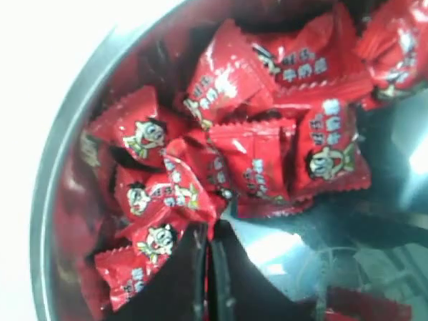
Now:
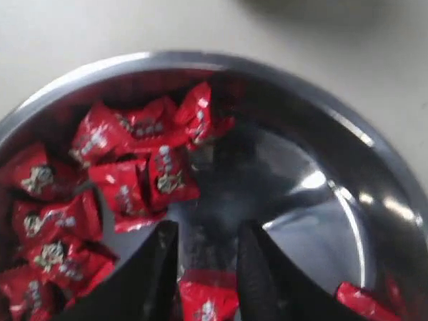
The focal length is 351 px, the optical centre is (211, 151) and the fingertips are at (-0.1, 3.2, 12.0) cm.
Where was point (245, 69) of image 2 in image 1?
out of view
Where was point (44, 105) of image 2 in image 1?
[151, 25]
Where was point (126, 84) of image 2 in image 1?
out of view
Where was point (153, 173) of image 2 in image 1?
[305, 144]
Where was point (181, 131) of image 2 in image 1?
[362, 73]
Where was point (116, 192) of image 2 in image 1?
[247, 167]
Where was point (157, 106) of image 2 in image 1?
[322, 26]
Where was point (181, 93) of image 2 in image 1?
[370, 0]
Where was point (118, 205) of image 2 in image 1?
[247, 183]
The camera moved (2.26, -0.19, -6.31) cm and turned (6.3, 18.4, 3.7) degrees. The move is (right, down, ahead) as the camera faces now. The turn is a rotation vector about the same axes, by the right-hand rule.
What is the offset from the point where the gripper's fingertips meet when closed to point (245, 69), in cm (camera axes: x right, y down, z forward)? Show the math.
Same point in image 1: out of view, so can't triangulate
Depth ≈ 15.1 cm
Right of the camera = (x - centre x) * depth / focal length = (245 - 211) * 15.1 / 351 = 1.5 cm
Down from the camera = (y - centre y) * depth / focal length = (69 - 151) * 15.1 / 351 = -3.5 cm
From the fingertips = (right, down, depth) - fingertips = (1.5, -3.5, 15.1) - (-0.1, 3.2, 12.0) = (1.6, -6.7, 3.1) cm
Between the fingers? no
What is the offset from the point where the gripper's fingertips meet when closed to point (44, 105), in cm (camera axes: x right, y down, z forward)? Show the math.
Same point in image 1: (151, 25)
Lens distortion: small
With the camera's turn undone = (151, 25) rotated by (-6.3, -18.4, -3.7) degrees = (20, 64)
Shift in y = 64 - 105 = -41 px
Pixels from centre = 64 - 151 = -87 px
Depth = (focal length * move down - pixels from centre * move ahead) / shift = (351 * (-0.19) - (-87) * (-6.31)) / (-41) = (-66.69 - 548.97) / (-41) = -615.66 / (-41) = 15.0 cm
Right of the camera = (x - centre x) * depth / focal length = (44 - 211) * 15.0 / 351 = -7.1 cm
Down from the camera = (y - centre y) * depth / focal length = (105 - 151) * 15.0 / 351 = -2.0 cm
From the fingertips = (right, down, depth) - fingertips = (-7.1, -2.0, 15.0) - (-0.1, 3.2, 12.0) = (-7.0, -5.2, 3.0) cm
Between the fingers? no
